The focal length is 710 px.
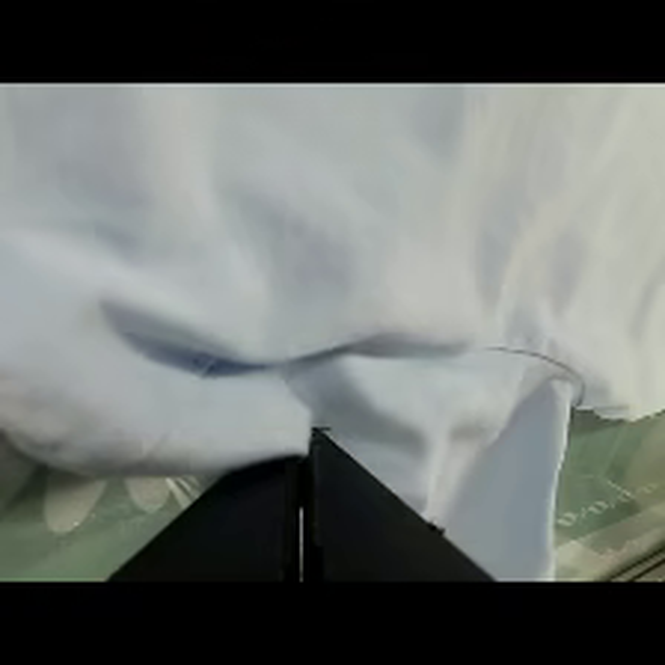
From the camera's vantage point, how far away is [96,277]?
12.4 centimetres

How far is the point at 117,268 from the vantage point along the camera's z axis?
4.98 inches

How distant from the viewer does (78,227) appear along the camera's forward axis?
122 mm

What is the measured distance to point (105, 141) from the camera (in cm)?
11.9

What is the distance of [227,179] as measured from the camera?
139 mm

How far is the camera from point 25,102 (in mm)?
110

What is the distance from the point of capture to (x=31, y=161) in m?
0.114

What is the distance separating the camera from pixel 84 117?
0.116 metres

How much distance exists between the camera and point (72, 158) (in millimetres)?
118
